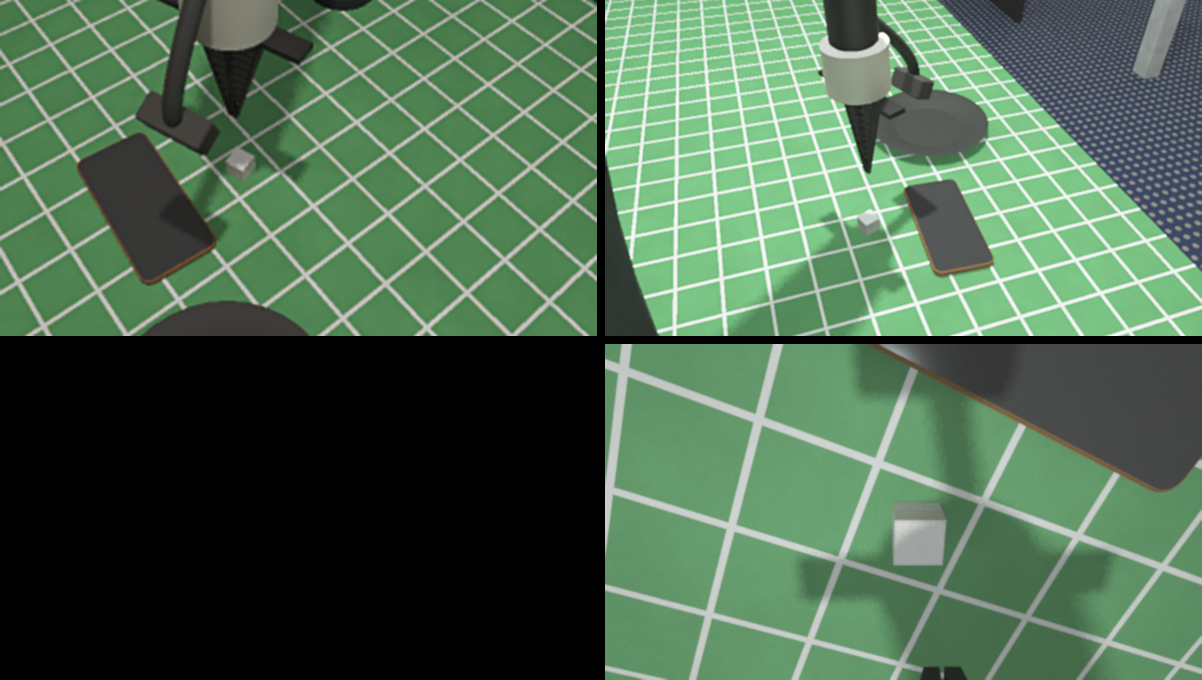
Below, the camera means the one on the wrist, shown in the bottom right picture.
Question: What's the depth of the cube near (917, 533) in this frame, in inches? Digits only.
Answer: 6.3

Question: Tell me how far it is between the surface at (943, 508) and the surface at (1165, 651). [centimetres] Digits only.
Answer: 16.0

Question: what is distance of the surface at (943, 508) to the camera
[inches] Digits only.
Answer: 7.1

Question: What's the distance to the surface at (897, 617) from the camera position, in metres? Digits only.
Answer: 0.203

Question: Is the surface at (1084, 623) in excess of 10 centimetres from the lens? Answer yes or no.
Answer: yes

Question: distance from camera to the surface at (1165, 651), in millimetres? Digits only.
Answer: 223

